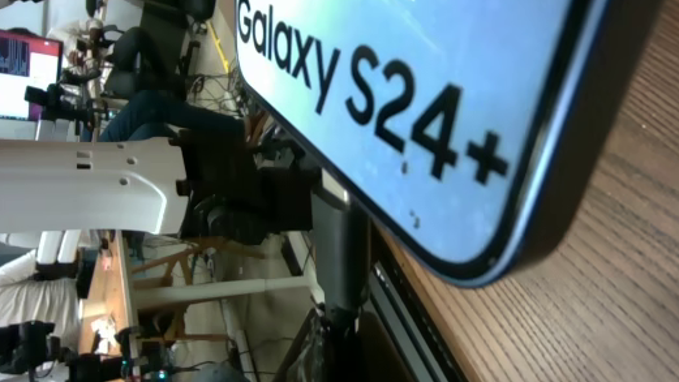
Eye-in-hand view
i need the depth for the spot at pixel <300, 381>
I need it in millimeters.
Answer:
Its depth is about 65 mm.
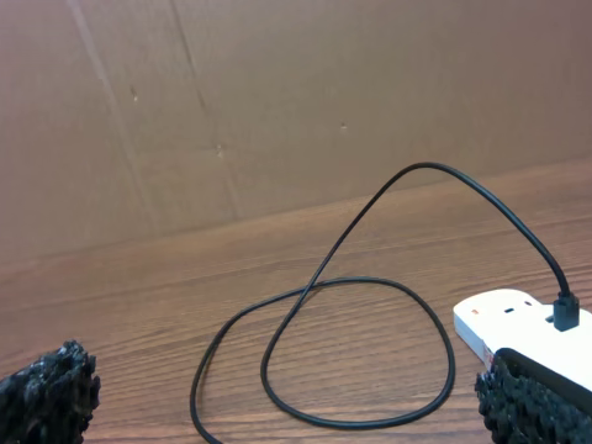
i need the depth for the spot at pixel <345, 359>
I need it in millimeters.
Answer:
Its depth is about 339 mm.
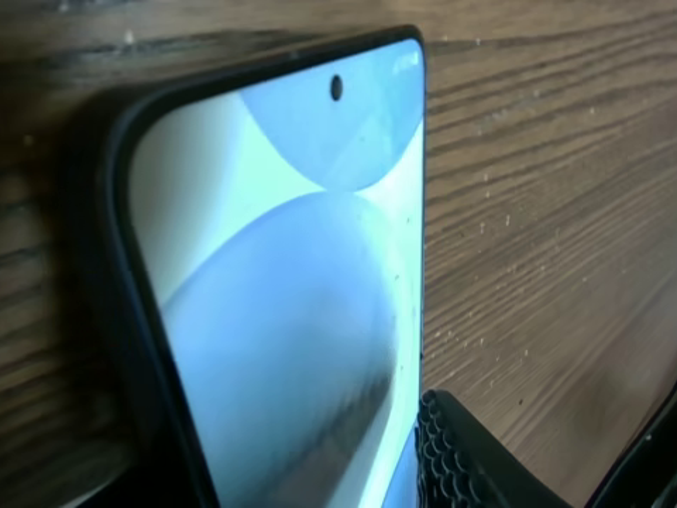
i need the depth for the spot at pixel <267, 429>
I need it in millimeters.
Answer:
Its depth is about 79 mm.
